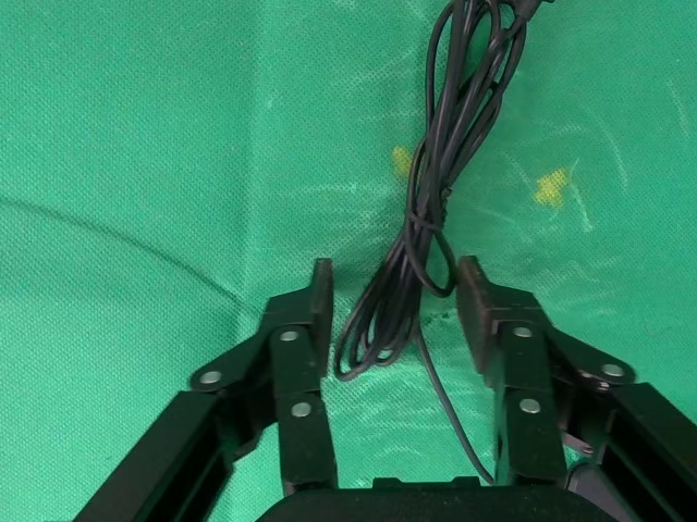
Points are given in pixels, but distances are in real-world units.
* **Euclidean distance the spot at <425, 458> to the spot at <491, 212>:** 10.1 centimetres
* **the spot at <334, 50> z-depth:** 15.7 centimetres
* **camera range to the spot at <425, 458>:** 18.8 centimetres
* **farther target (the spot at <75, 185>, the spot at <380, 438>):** the spot at <380, 438>
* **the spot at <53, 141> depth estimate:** 15.6 centimetres
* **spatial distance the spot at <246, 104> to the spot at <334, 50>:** 3.4 centimetres
